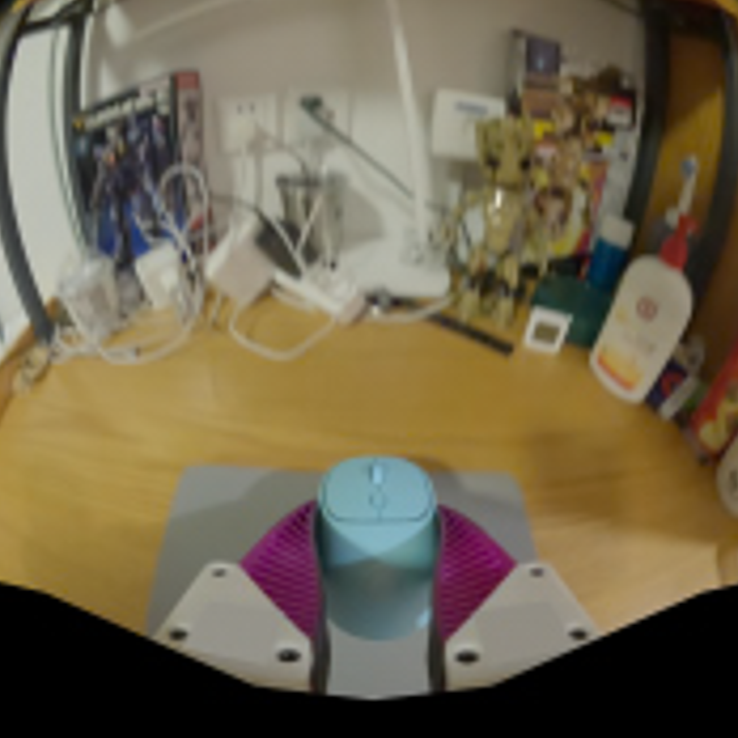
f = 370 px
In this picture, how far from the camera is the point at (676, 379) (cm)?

30.9 centimeters

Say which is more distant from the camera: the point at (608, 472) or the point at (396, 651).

The point at (608, 472)

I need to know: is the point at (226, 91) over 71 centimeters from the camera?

No

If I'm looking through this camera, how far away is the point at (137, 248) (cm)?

43.7 centimeters

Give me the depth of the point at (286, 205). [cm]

41.2 centimeters

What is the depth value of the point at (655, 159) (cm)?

35.4 centimeters

